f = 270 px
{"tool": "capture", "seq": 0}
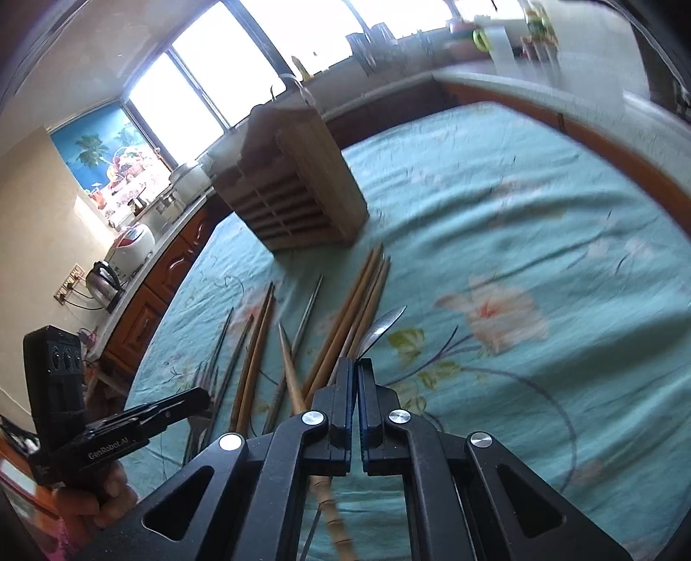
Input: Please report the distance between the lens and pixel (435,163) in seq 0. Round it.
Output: About 0.31 m
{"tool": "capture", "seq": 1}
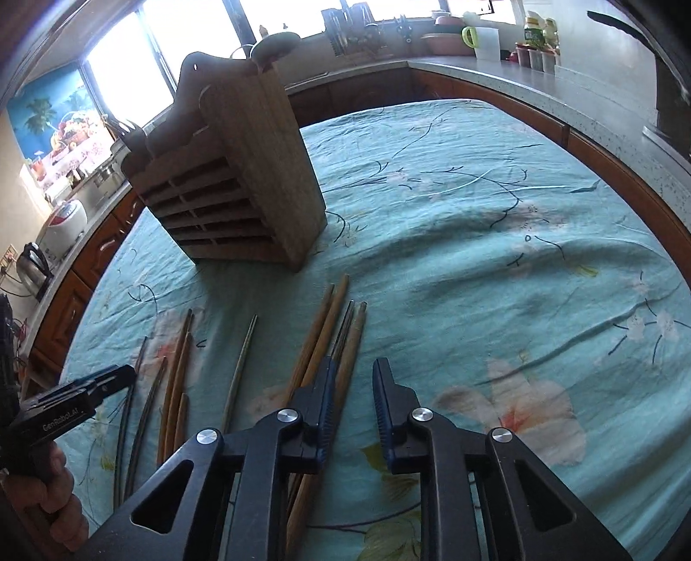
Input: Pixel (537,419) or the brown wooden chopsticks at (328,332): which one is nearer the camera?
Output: Pixel (537,419)
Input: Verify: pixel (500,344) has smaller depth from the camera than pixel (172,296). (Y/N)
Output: Y
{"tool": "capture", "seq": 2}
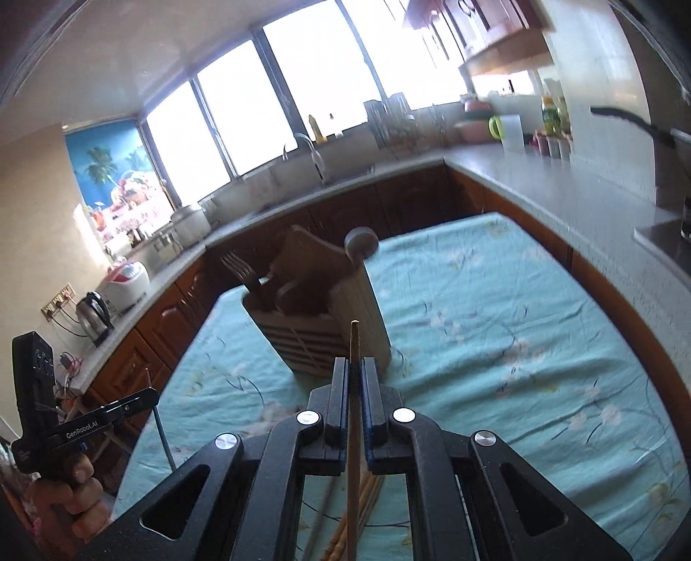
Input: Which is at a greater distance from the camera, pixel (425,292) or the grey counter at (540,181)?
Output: The grey counter at (540,181)
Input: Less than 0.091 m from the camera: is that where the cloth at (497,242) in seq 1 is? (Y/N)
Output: N
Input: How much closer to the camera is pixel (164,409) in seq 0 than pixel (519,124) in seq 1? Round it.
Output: 0.12 m
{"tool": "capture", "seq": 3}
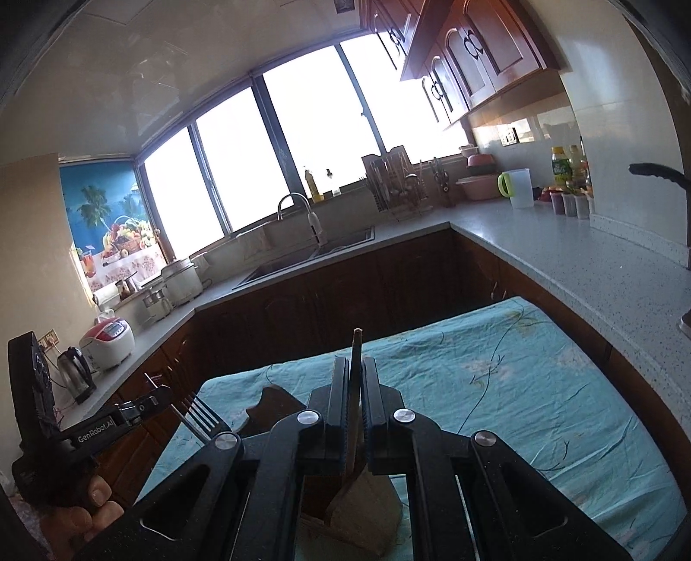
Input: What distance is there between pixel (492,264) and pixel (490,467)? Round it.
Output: About 0.79 m
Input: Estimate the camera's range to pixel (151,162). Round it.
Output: About 1.68 m
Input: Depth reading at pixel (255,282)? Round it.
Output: About 1.29 m
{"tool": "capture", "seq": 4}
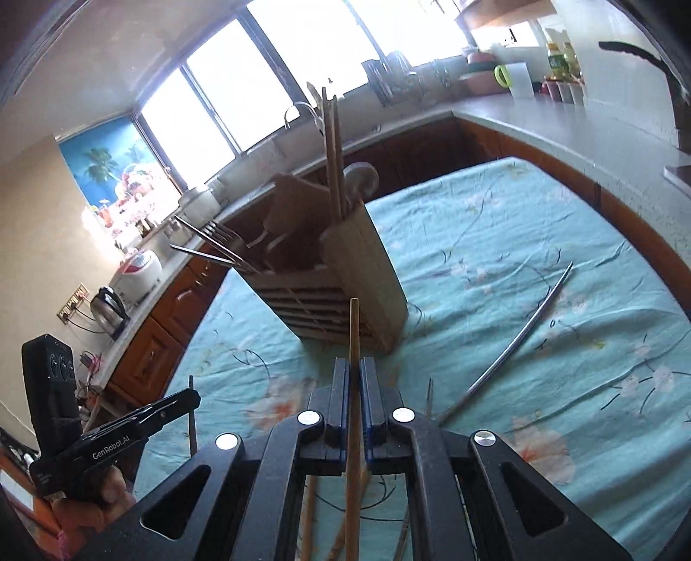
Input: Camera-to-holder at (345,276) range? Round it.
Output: About 0.21 m
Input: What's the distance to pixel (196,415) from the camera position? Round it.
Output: About 0.33 m
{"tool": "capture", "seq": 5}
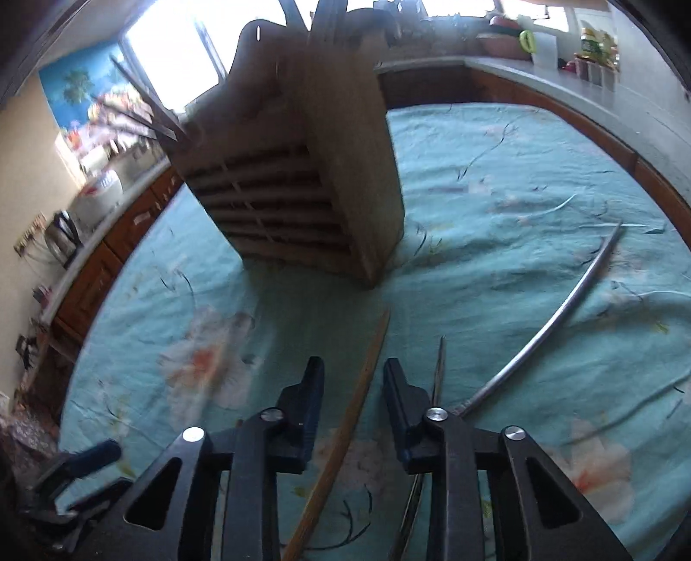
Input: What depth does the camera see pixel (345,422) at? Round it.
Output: About 0.12 m
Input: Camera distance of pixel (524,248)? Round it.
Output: About 0.15 m
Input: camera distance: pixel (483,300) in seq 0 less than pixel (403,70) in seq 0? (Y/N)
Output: Y
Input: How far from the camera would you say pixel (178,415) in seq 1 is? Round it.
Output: About 0.14 m
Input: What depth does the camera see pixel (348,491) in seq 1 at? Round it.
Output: About 0.10 m
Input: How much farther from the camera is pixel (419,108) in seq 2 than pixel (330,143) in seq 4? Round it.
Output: 1.08 m
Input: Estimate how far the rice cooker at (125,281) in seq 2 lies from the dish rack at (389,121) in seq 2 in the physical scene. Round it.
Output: About 1.65 m
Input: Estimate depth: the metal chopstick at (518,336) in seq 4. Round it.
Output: About 0.20 m
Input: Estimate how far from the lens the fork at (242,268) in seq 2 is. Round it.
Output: About 0.32 m
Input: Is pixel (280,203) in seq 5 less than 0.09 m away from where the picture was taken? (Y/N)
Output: N
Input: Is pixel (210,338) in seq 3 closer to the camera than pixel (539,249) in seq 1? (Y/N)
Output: N
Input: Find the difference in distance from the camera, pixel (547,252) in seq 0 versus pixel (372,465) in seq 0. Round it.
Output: About 0.09 m
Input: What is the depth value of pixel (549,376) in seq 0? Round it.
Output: About 0.11 m
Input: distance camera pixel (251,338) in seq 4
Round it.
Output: About 0.40 m
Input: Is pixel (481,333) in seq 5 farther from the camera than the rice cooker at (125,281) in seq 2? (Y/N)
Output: N
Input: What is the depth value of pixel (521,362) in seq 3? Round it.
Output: About 0.33 m
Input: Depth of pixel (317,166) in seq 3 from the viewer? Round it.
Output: About 1.67 m
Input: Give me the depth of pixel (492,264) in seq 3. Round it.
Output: About 0.72 m
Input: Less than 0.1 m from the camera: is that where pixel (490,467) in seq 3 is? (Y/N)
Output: Y
